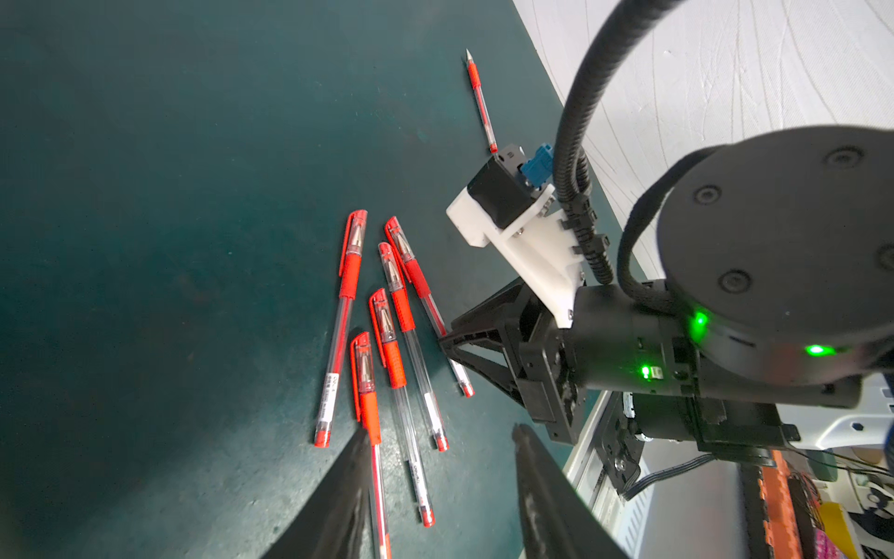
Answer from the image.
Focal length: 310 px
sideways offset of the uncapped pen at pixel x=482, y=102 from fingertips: 48 mm right
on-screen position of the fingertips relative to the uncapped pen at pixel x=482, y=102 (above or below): below
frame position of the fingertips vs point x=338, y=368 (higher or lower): lower
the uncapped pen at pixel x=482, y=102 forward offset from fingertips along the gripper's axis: 362 mm
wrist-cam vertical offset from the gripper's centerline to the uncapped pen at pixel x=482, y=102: 86 mm up
